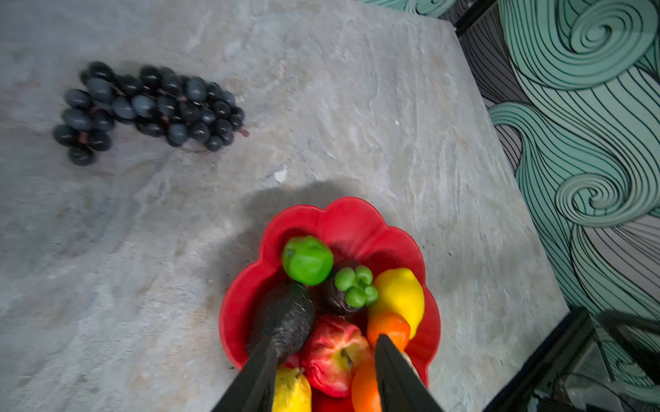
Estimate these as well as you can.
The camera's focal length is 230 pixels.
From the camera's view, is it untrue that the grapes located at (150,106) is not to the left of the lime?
Yes

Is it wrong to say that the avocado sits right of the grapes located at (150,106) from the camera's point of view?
No

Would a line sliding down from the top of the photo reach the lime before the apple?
Yes

